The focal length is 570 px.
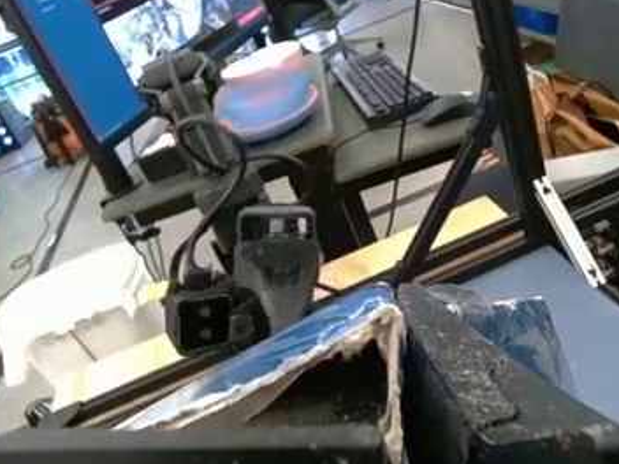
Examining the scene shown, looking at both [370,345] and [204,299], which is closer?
[370,345]

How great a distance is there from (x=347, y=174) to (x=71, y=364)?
3.786 ft

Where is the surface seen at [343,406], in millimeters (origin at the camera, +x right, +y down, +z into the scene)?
(4, 19, 63)

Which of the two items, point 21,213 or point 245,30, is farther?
point 21,213

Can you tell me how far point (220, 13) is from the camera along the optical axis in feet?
4.089

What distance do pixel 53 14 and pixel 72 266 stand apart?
1151 mm

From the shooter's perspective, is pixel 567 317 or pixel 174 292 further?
pixel 567 317

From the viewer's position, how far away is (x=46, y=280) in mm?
1849

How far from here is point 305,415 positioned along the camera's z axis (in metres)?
0.062

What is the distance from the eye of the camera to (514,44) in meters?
0.627

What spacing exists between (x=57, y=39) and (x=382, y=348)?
916mm

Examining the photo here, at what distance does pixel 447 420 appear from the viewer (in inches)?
2.69

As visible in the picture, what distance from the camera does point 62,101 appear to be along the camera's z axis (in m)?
0.870

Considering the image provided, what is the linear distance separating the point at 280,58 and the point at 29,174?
481.9cm

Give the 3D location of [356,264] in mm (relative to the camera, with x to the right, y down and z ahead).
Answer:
(74, 51, 892)

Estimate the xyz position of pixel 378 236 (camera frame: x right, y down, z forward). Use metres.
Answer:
(0.130, 0.008, 1.049)

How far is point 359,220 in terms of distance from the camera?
3.534ft

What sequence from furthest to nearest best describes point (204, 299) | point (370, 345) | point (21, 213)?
point (21, 213), point (204, 299), point (370, 345)

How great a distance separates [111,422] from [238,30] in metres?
0.894

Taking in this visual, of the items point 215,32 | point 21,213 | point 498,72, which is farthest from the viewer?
point 21,213

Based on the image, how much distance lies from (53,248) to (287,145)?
310.5cm

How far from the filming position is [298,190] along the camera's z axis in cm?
105.1

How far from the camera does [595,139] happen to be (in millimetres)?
1221
